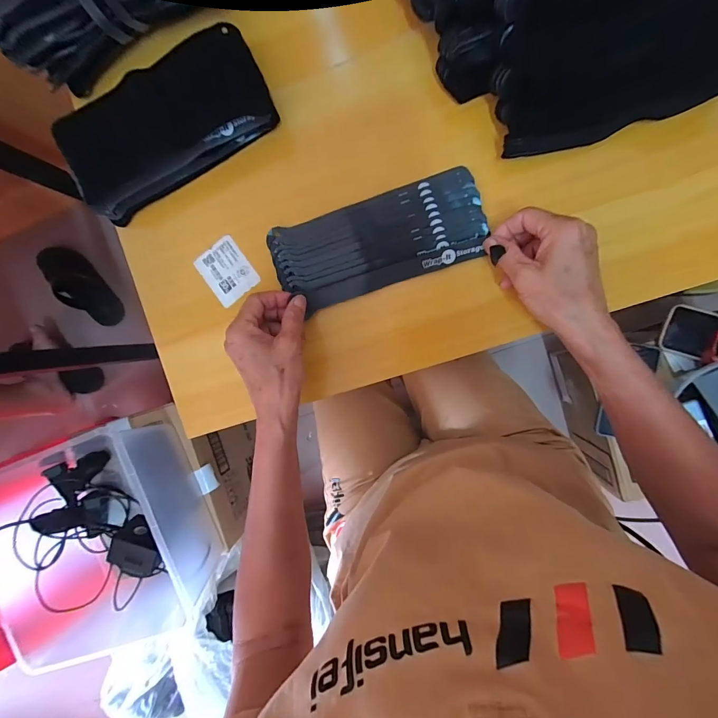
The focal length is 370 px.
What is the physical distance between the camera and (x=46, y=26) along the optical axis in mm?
319

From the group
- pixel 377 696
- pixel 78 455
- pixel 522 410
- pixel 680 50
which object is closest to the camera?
pixel 377 696

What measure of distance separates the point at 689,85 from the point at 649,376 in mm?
236

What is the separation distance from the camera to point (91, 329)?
99.8cm

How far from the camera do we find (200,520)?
625 millimetres

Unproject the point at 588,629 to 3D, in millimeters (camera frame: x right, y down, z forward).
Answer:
(108, 127, 171)

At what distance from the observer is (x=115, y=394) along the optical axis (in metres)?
1.065

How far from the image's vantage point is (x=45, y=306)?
1.047 m

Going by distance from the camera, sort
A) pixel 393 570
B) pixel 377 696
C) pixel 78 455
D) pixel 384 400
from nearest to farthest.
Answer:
pixel 377 696
pixel 393 570
pixel 384 400
pixel 78 455

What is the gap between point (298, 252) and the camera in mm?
361

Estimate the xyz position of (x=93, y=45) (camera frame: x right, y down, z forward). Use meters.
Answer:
(-0.243, -0.287, 0.335)

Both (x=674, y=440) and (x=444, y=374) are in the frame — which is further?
(x=444, y=374)

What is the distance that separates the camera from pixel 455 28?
290mm

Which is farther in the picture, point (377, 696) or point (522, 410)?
point (522, 410)

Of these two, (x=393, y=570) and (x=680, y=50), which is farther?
(x=680, y=50)

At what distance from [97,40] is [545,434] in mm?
603

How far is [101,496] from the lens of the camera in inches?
25.80

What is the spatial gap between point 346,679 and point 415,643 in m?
0.042

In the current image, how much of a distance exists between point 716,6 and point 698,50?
0.024 meters

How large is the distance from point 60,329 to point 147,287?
822 millimetres

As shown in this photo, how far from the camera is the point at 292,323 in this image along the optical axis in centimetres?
32.8

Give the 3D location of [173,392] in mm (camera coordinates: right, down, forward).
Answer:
(-202, 36, 397)

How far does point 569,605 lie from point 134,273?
44.9cm
